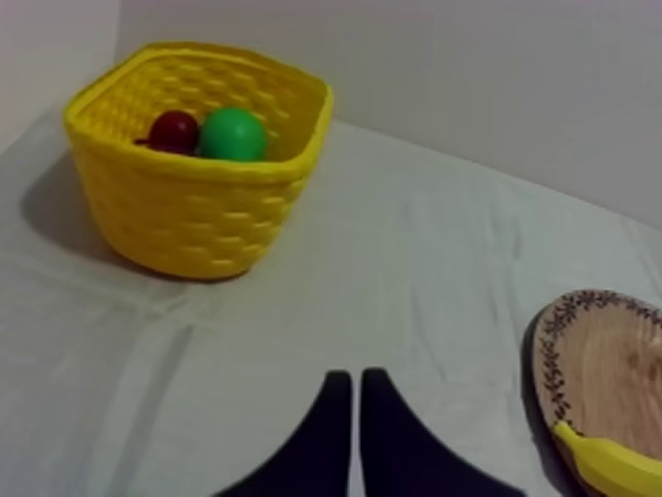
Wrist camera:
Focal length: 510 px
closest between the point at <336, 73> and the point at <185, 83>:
point at <185, 83>
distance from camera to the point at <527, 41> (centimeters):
57
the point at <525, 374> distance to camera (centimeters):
37
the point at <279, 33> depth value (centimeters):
61
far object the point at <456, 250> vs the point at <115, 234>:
point at <456, 250>
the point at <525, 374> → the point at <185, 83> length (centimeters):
41
